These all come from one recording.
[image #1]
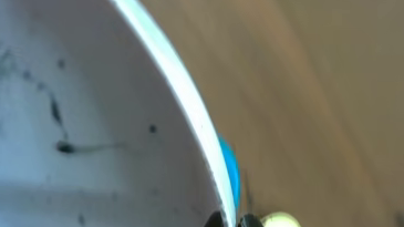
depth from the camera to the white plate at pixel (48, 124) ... 0.114 m
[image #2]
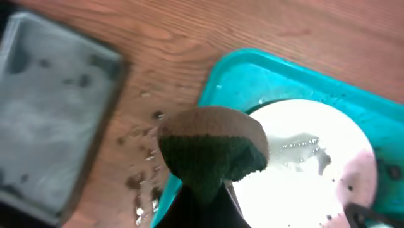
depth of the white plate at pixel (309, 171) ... 0.258 m
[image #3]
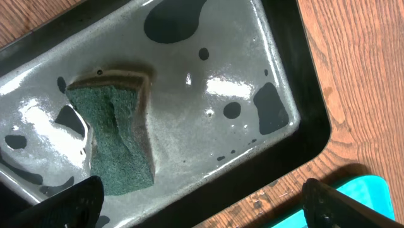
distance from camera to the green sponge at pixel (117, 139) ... 0.148 m
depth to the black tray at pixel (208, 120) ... 0.188 m
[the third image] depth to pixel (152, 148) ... 0.187 m
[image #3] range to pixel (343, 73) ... 0.205 m
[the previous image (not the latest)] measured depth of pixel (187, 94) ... 0.269 m
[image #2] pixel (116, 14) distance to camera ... 0.268 m
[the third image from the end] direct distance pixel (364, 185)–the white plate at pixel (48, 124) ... 0.689 m
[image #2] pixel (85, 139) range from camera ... 0.276 m
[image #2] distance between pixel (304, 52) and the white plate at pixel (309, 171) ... 0.149 m
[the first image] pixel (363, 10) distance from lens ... 0.446 m
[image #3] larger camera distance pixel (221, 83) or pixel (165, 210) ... Pixel (165, 210)
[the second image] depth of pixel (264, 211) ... 0.267 m
